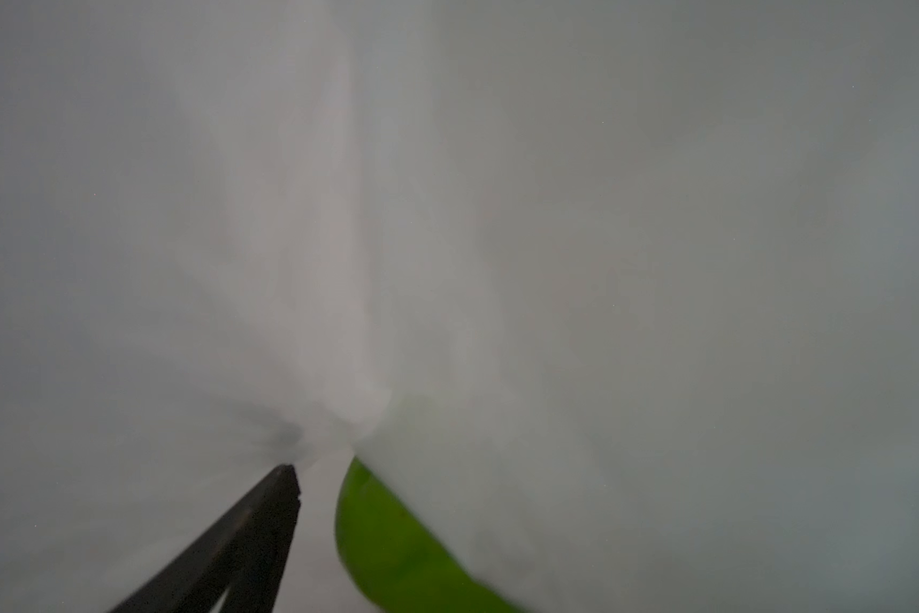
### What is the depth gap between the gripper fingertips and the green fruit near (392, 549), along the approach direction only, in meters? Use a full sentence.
Only counting the approach direction, the green fruit near (392, 549) is forward of the fingertip plane by 0.014 m.

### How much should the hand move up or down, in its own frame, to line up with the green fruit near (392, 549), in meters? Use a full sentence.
For the arm to point straight at the green fruit near (392, 549), its up/down shift in the gripper's frame is 0.050 m down.

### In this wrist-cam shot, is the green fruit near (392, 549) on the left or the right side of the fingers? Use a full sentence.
Relative to my fingers, the green fruit near (392, 549) is on my left.

